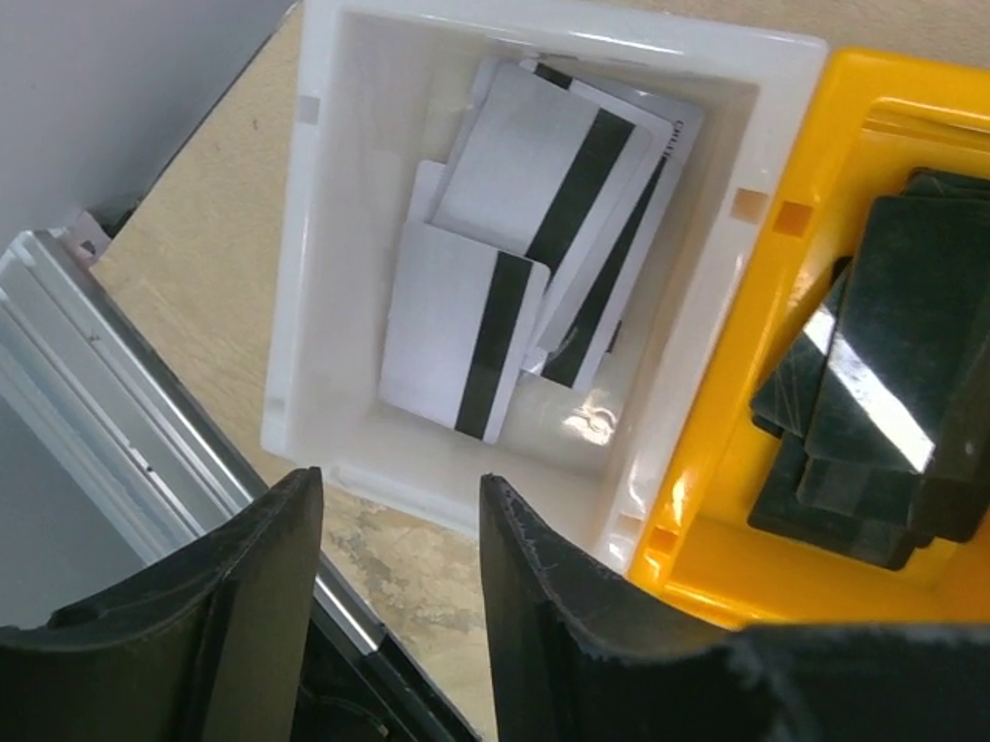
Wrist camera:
Q1. Where would you grab the yellow bin at x=904, y=115, its left or right side, to pull it in toward the middle of the image?
A1. left

Q2. Reading the photo left to right like a line of English text, do you come to the yellow bin at x=904, y=115 before or after the photo's centre?
A2. after

